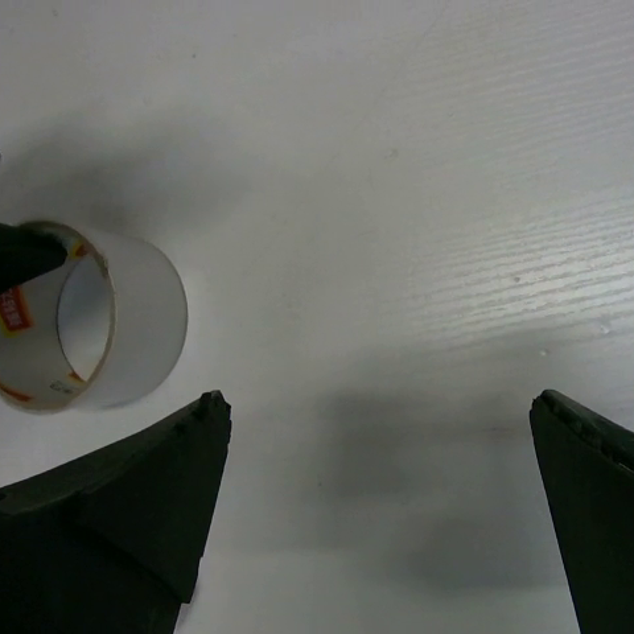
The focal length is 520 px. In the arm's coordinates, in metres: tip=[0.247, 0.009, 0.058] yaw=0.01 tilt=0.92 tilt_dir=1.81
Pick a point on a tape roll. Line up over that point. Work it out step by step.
Tape roll: at (16, 342)
Spot straight below the gripper: (428, 383)
Error right in the picture ≈ -0.191 m
Error up in the picture ≈ 0.018 m
Picture right, in the arm's axes = (cos(yaw), sin(yaw)) = (cos(0.01), sin(0.01)) = (1.000, 0.010)
Picture up, in the arm's axes = (-sin(yaw), cos(yaw)) = (-0.010, 1.000)
Move = error right · picture right + error up · picture up = -0.191 · (1.000, 0.010) + 0.018 · (-0.010, 1.000) = (-0.191, 0.016) m
Target = tip + move = (0.247, 0.009) + (-0.191, 0.016) = (0.056, 0.025) m
Length of the move = √((-0.191)² + 0.016²) = 0.192 m
Lined up already (within 0.02 m)? 0.192 ≥ 0.02, so no
